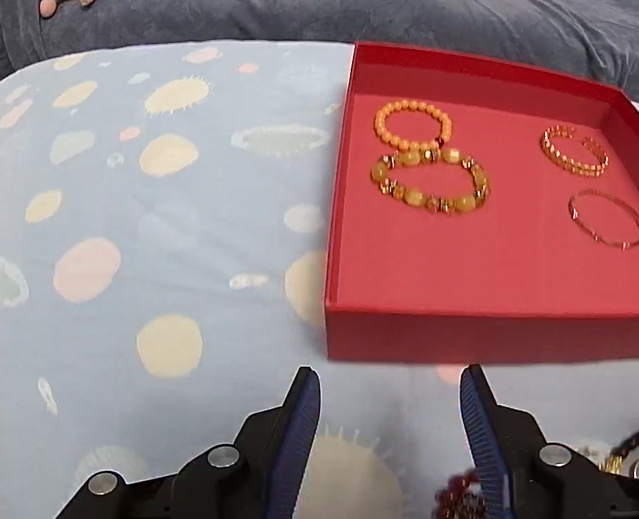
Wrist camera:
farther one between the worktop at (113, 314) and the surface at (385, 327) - the worktop at (113, 314)
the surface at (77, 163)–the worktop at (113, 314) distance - 6.2in
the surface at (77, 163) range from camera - 11.4in
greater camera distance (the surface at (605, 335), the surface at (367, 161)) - the surface at (367, 161)
